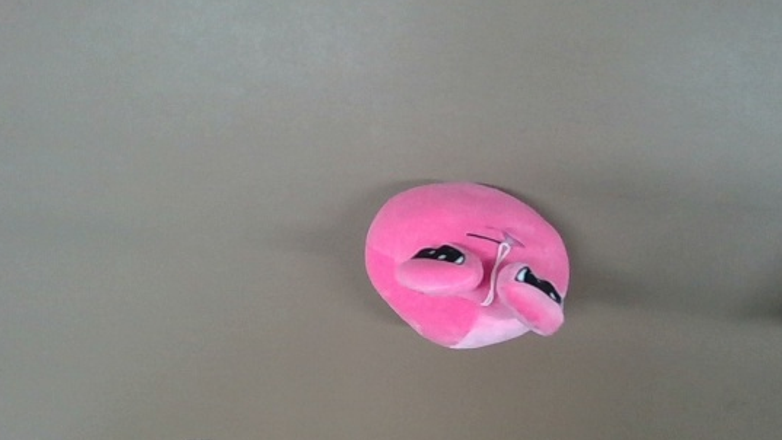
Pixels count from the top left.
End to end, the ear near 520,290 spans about 5.9 centimetres.
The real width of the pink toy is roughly 17.9 centimetres.
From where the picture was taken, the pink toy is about 40.1 centimetres away.
